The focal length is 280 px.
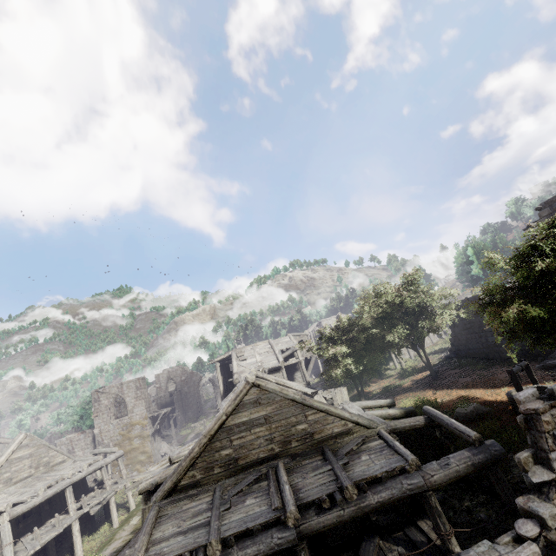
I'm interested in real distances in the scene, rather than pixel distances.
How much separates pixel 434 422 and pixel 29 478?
2629cm

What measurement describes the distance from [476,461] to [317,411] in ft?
17.1

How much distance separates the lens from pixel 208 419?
5284cm

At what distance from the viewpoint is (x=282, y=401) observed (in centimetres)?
1103

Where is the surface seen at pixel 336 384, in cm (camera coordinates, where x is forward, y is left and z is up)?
(3738, -788, -1431)

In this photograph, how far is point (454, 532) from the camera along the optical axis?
8.91 meters

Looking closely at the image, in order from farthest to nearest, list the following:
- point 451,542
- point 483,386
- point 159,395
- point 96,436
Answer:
point 159,395, point 96,436, point 483,386, point 451,542

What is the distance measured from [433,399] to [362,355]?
635 cm

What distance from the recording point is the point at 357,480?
8.58m

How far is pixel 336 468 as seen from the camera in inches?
362

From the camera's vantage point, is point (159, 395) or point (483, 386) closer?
point (483, 386)

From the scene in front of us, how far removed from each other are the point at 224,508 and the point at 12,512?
634 inches

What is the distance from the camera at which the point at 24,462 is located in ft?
64.5

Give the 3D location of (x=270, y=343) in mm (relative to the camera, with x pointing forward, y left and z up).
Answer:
(32312, 858, -7624)

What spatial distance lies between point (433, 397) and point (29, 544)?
25764 millimetres

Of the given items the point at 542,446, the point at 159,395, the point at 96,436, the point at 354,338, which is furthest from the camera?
the point at 159,395

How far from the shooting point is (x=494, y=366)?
1977 cm

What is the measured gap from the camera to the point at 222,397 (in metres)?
31.2

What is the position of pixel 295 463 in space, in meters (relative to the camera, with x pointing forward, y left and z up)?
(10.22, -0.65, -6.82)

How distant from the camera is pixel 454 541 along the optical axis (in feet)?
26.3

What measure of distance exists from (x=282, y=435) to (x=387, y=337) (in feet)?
42.6

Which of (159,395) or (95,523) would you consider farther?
(159,395)

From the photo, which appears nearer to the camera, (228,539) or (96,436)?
(228,539)
